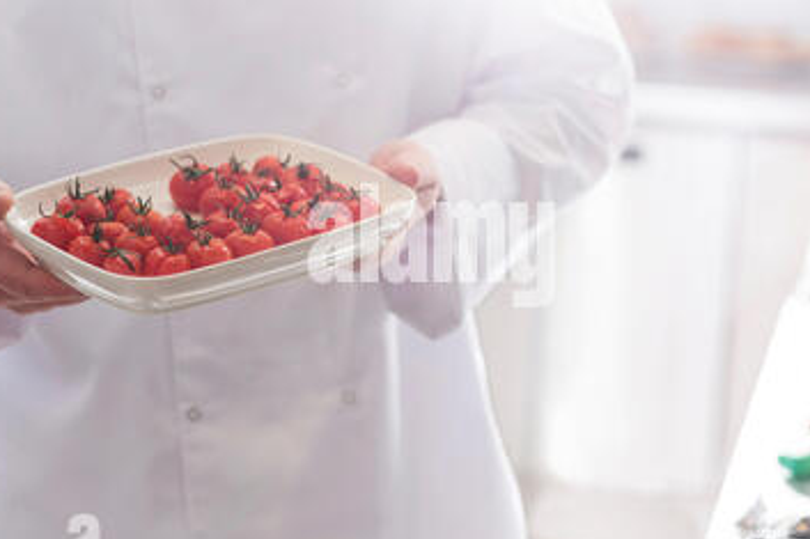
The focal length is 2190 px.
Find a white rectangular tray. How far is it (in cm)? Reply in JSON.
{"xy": [235, 269], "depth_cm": 168.7}
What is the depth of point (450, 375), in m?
2.20
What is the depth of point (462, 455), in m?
2.23
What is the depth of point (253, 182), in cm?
177.8
